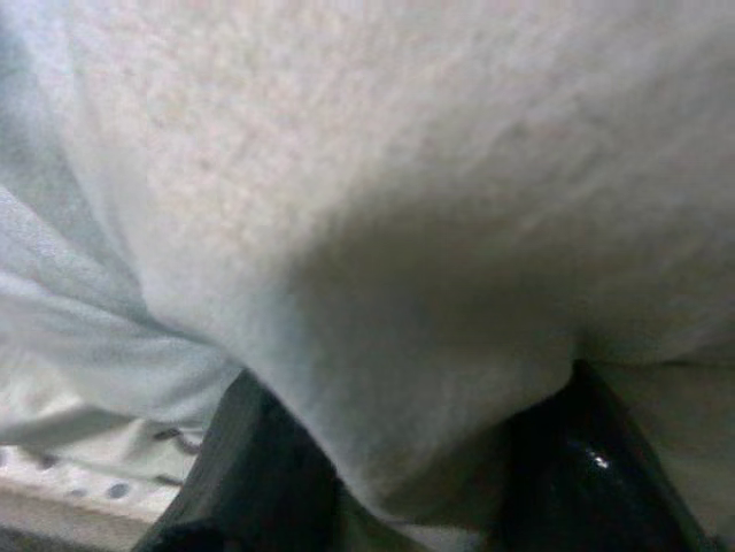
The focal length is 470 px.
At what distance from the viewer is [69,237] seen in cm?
7.9

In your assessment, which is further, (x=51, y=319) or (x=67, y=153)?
(x=51, y=319)

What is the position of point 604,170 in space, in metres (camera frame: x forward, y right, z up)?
(0.067, 0.034, 0.014)

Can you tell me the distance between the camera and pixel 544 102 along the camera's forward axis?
67 mm

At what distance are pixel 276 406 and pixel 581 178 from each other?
5.3cm

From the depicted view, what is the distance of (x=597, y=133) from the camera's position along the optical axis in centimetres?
6.7

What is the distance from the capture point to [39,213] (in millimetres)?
78

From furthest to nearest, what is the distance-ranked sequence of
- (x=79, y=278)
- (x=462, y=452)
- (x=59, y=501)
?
(x=59, y=501)
(x=79, y=278)
(x=462, y=452)

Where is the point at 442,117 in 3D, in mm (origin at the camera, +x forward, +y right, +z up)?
(67, 11, 22)

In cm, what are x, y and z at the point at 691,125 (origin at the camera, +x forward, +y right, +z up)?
(6.4, 4.4, 2.0)

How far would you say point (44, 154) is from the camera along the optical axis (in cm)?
7.1

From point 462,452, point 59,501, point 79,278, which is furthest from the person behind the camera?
point 59,501

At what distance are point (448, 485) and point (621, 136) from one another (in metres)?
0.055

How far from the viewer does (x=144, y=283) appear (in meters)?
0.062

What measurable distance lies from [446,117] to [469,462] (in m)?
0.049

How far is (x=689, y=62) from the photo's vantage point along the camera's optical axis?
61mm

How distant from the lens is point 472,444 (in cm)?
6.1

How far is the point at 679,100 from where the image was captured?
0.063 metres

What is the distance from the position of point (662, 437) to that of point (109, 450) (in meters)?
0.160

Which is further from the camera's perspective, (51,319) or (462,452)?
(51,319)

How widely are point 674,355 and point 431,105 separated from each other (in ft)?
0.172
